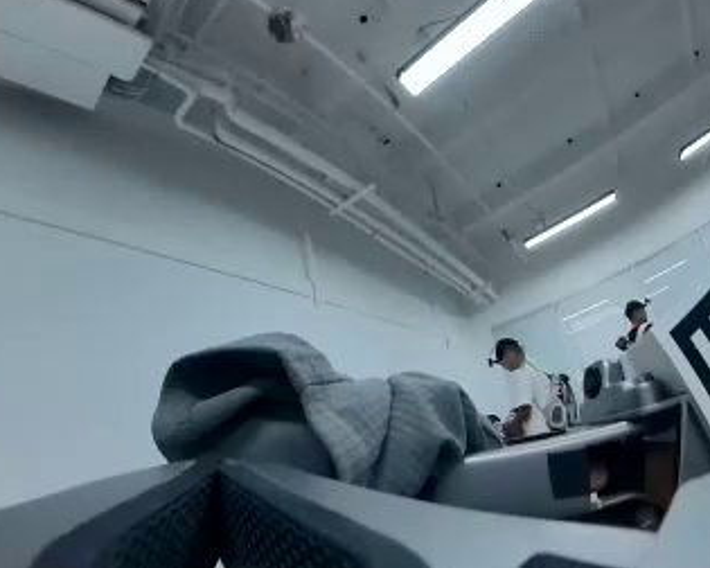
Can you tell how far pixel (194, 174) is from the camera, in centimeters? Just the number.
208.3
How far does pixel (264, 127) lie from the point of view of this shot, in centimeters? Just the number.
180.7
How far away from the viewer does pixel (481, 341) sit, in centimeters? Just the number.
552.9
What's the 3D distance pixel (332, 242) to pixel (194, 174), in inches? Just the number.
56.2
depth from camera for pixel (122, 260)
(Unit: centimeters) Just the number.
138.0
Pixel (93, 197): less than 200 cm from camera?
yes
